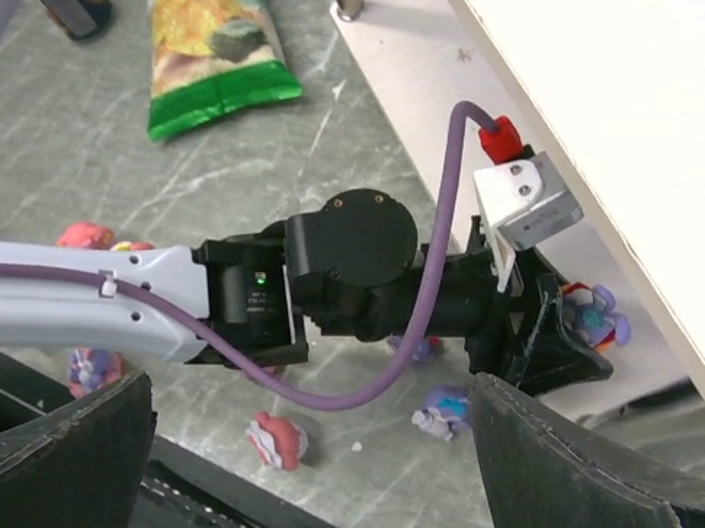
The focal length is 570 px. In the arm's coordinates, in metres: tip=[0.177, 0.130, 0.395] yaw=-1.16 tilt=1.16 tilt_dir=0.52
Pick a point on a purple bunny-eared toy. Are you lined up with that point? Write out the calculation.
Purple bunny-eared toy: pixel (444, 415)
Where the gripper would land, going straight down: (434, 452)
Error right in the picture ≈ 0.012 m
Error up in the picture ≈ 0.028 m
Picture right, in the arm's axes = (cos(yaw), sin(yaw)) = (cos(-1.16), sin(-1.16)) = (0.399, -0.917)
Picture up, in the arm's axes = (-sin(yaw), cos(yaw)) = (0.917, 0.399)
Move = error right × picture right + error up × picture up = 0.012 × (0.399, -0.917) + 0.028 × (0.917, 0.399) = (0.030, 0.000) m
Goal = tip + move = (0.177, 0.130) + (0.030, 0.000) = (0.207, 0.130) m
Distance to move = √(0.030² + 0.000²) = 0.030 m
Lined up (within 0.02 m)? 0.030 ≥ 0.02, so no
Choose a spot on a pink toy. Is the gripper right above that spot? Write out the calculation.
Pink toy: pixel (276, 437)
Where the gripper would land, going straight down: (434, 452)
Error right in the picture ≈ -0.128 m
Error up in the picture ≈ 0.012 m
Picture right, in the arm's axes = (cos(yaw), sin(yaw)) = (cos(-1.16), sin(-1.16)) = (0.399, -0.917)
Picture up, in the arm's axes = (-sin(yaw), cos(yaw)) = (0.917, 0.399)
Move = error right × picture right + error up × picture up = -0.128 × (0.399, -0.917) + 0.012 × (0.917, 0.399) = (-0.040, 0.122) m
Goal = tip + move = (0.177, 0.130) + (-0.040, 0.122) = (0.137, 0.252) m
Distance to move = √((-0.040)² + 0.122²) = 0.128 m
Lined up (within 0.02 m)? 0.128 ≥ 0.02, so no
